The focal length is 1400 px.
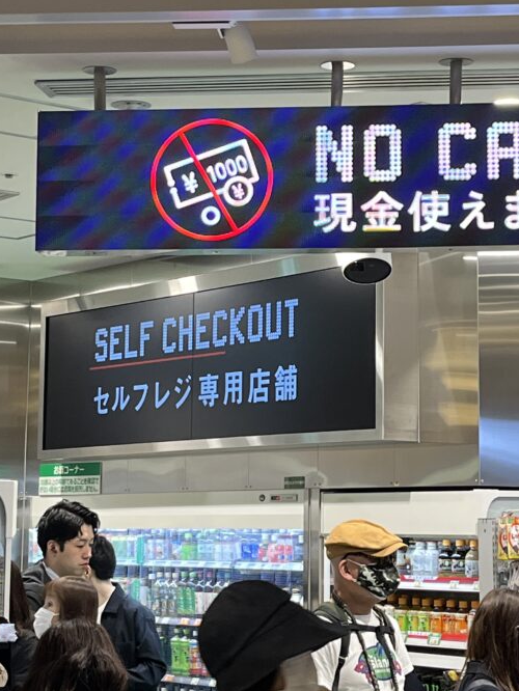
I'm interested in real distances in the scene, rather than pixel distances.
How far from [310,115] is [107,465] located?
5.74m

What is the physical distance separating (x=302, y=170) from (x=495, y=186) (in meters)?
0.56

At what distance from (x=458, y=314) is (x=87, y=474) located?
318 cm

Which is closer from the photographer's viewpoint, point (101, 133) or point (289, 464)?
point (101, 133)

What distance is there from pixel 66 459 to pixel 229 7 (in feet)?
18.9

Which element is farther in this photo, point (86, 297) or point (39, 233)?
point (86, 297)

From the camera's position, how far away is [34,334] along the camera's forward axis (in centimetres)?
1111

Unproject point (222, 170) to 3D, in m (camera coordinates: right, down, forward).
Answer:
(-0.11, -0.52, 4.13)

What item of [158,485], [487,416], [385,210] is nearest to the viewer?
[385,210]

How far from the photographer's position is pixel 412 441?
24.7ft

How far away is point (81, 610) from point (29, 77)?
6.80ft

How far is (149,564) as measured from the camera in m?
9.21

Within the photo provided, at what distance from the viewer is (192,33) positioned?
4.44 meters

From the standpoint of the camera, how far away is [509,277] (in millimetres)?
7806

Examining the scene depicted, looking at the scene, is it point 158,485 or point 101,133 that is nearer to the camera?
point 101,133

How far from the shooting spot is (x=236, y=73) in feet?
16.7

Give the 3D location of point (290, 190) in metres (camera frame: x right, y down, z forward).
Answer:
(0.09, -0.45, 4.08)

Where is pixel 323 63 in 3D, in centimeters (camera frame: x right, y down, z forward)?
(21, -94, 466)

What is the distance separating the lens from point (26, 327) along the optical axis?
11.1 m

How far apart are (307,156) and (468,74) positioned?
1210 millimetres

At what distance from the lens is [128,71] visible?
5038 mm

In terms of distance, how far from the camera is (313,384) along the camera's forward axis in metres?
7.75

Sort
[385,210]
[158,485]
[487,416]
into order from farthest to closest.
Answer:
[158,485], [487,416], [385,210]
